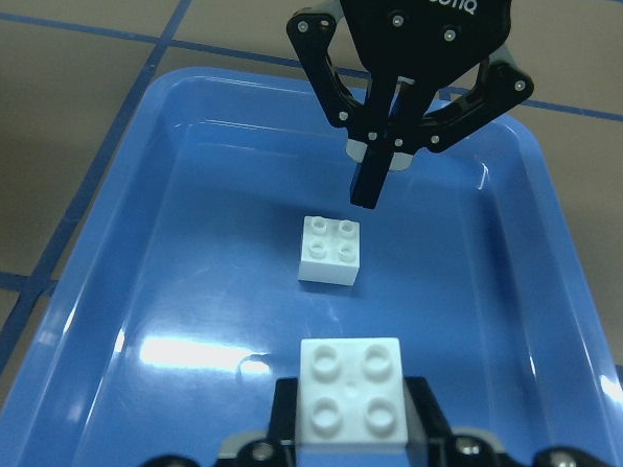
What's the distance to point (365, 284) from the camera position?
28 centimeters
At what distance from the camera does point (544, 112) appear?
41 centimeters
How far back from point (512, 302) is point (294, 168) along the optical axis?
5 centimeters
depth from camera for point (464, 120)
23 centimeters
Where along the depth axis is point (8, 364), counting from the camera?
23 centimeters
